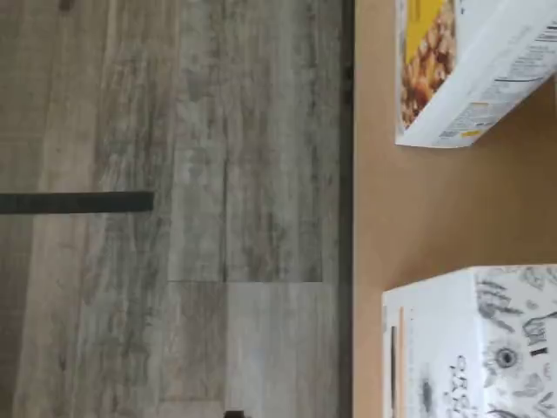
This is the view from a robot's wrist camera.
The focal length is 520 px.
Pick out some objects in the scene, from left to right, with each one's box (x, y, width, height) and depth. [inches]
- white tea box: [383, 265, 174, 153], 8.3 in
- white tea box: [395, 0, 162, 148], 11.0 in

